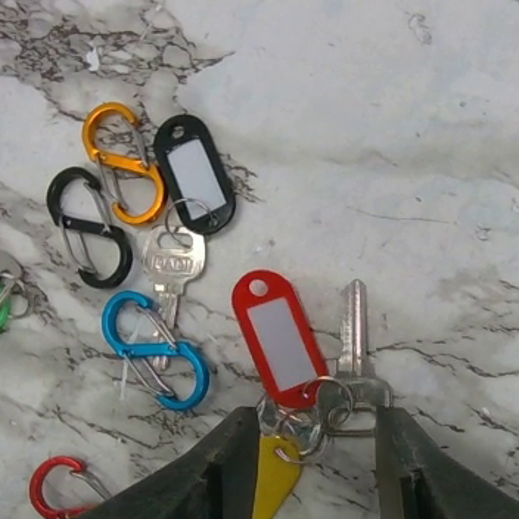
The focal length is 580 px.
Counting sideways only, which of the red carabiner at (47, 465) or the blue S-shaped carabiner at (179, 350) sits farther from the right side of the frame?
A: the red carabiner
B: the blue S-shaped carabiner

A

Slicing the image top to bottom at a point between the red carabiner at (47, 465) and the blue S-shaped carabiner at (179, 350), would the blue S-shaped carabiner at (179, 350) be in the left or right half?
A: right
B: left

A

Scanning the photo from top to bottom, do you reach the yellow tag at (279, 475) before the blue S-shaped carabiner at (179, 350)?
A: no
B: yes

A

